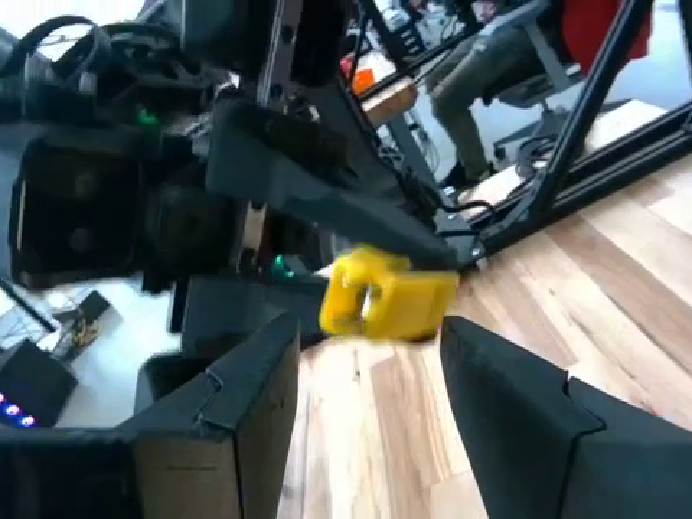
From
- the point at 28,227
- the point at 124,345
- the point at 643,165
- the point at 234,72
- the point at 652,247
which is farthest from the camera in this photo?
the point at 124,345

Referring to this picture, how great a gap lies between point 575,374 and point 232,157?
14.72 inches

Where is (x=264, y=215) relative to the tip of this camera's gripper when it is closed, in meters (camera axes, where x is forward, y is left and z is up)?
(0.065, 0.037, 0.037)

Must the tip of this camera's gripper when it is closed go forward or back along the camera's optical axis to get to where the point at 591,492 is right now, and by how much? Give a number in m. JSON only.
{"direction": "back", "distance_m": 0.053}

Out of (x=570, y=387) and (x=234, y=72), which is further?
(x=234, y=72)

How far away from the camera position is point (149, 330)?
3678 millimetres

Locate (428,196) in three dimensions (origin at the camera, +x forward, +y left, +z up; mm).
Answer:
(567, -99, 75)

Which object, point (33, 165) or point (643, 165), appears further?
point (643, 165)

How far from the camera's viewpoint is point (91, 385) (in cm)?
339.9

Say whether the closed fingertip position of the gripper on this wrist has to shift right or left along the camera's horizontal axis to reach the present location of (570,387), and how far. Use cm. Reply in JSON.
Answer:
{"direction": "right", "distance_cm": 2.8}

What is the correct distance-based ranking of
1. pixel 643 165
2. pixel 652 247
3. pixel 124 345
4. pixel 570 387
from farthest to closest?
pixel 124 345 → pixel 643 165 → pixel 652 247 → pixel 570 387

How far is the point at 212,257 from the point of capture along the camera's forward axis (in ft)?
0.552

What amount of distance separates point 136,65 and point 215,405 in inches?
8.10

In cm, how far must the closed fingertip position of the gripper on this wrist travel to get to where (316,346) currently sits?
54.4

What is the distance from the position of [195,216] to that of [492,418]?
12.2 cm

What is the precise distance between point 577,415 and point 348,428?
45.9 cm

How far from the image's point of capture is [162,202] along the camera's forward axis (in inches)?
6.24

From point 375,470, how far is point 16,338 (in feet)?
15.201

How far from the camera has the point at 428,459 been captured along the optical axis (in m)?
0.416

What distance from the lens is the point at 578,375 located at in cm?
40.5

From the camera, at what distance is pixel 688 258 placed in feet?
1.446

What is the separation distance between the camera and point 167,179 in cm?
16.2

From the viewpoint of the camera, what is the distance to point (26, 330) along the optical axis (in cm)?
410.2

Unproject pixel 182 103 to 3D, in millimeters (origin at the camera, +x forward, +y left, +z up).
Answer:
(244, 87, 83)

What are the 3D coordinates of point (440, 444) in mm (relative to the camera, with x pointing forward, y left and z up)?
(421, -85, -167)

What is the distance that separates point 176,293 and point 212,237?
0.024 metres

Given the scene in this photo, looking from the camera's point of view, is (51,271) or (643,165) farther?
(643,165)
